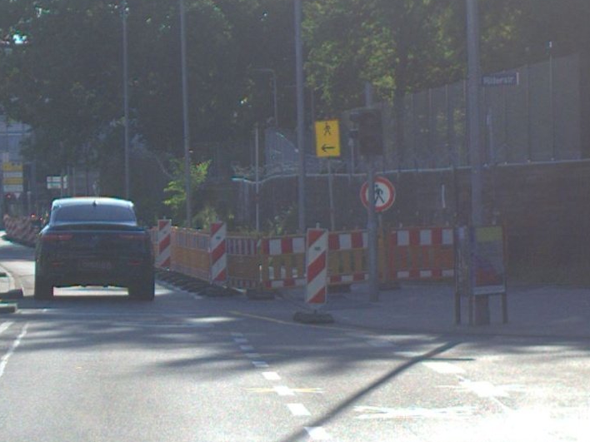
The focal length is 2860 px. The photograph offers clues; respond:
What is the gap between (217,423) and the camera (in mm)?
20229

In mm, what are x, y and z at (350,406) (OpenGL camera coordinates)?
(423, -1403, -21718)

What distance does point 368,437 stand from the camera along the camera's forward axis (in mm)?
19243

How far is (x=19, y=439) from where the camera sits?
61.9ft

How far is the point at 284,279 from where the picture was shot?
48.9m

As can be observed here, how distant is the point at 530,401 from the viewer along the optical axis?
2224 centimetres

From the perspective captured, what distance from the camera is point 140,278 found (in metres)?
47.1

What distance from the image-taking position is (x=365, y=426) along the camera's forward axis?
2001cm

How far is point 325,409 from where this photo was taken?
70.4ft

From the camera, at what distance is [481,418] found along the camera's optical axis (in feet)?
68.2
